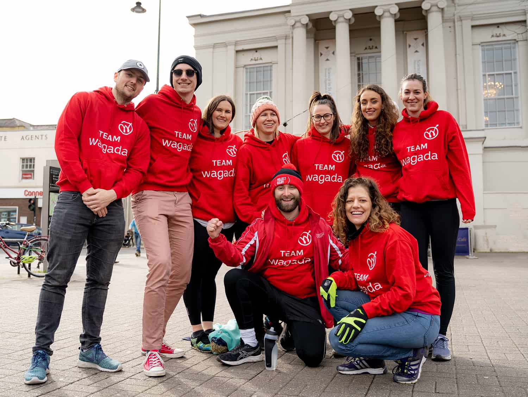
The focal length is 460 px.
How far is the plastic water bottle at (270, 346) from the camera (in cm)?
372.1
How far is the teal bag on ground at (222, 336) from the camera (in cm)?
419.9
